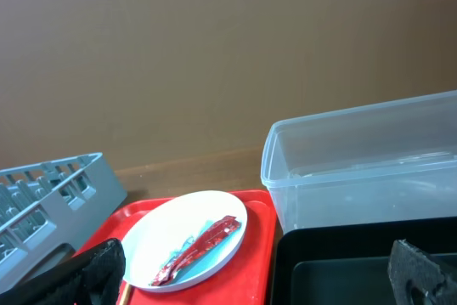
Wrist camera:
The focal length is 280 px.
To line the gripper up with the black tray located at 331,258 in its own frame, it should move 8.3 cm to the right and 16.5 cm down.
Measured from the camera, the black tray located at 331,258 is 30.7 cm away.
